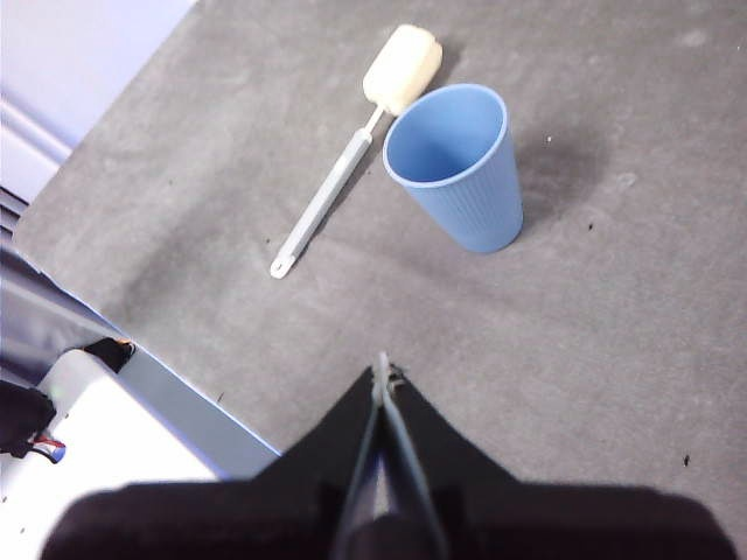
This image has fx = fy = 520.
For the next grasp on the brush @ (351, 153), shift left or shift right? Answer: left
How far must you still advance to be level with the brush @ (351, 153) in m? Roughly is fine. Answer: 0.40 m
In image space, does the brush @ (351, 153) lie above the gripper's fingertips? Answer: yes
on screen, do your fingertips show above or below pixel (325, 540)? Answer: above
